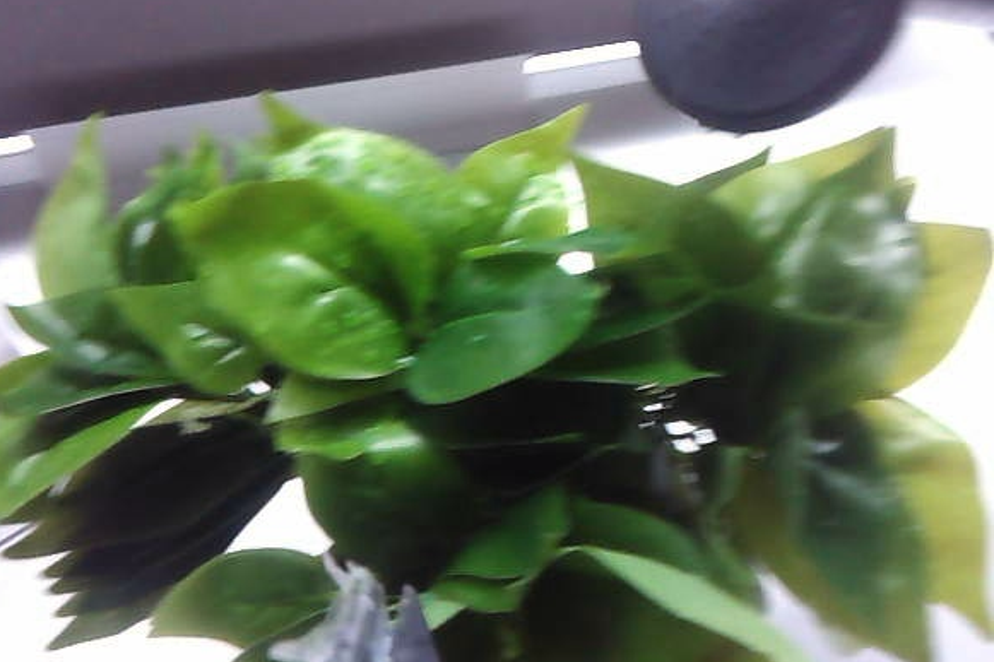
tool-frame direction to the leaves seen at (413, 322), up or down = down
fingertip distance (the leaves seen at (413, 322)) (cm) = 12.0
